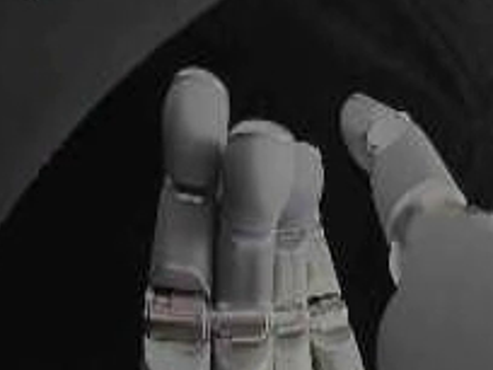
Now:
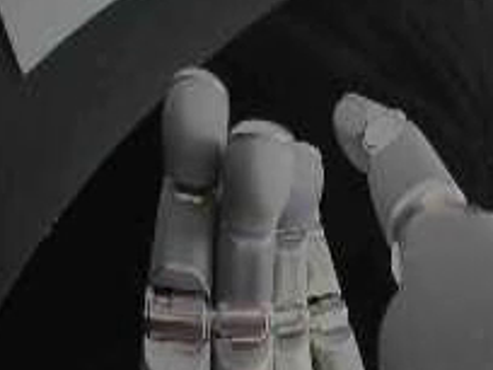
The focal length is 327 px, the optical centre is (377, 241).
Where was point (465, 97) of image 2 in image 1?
[464, 78]
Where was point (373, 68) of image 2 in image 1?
[372, 43]
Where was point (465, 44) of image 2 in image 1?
[466, 26]
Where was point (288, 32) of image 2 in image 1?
[288, 2]
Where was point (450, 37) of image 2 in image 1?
[451, 18]
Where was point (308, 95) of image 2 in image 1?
[306, 66]
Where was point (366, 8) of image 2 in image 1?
out of view
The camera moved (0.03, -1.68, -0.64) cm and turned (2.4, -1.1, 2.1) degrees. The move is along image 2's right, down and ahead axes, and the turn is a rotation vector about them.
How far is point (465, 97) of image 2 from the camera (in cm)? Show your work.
In image 1: (464, 78)
Lens distortion: too large to triangulate
Depth ≈ 112.9 cm
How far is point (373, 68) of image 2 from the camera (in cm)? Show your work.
In image 1: (372, 43)
Lens distortion: too large to triangulate
Depth ≈ 95.4 cm
